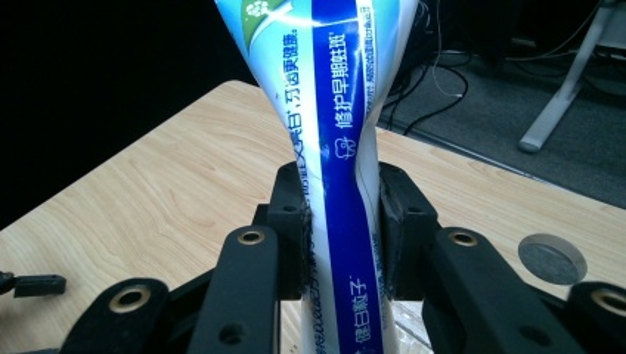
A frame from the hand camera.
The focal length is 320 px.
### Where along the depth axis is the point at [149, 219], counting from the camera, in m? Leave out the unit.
0.390

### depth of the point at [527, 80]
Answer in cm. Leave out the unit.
149.7

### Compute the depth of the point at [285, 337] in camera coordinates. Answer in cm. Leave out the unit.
26.4

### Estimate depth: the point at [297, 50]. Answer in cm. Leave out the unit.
7.5

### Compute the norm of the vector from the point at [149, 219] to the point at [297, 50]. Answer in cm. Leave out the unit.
37.9

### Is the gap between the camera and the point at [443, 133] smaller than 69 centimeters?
no

